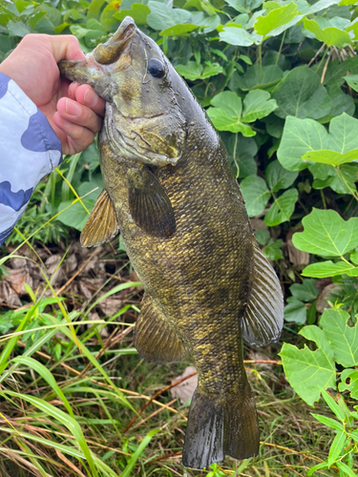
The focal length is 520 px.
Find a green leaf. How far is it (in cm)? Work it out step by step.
Location: (309, 365)
Edge pixels: (308, 326), (310, 404)
Size in pixels = √((310 - 308)² + (404 - 326)²) = 78 px
Physical size ≈ 9.0 cm
Distance = focal length · physical size / size in pixels = 520 · 9.0 / 78 = 60.0 cm
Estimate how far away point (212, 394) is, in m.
0.590
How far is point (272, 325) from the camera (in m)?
0.580
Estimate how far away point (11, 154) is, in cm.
51.9
